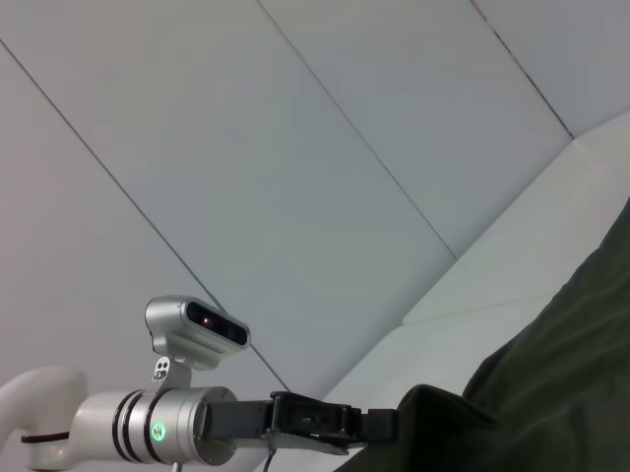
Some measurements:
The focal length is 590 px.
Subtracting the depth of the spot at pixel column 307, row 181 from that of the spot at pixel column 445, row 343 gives -10.3 inches.
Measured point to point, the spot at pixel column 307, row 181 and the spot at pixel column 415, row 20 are 16.1 inches apart.
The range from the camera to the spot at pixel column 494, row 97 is 47.1 inches.
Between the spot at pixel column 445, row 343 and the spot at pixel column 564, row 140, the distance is 26.8 inches.
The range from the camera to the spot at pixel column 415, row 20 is 45.6 inches.
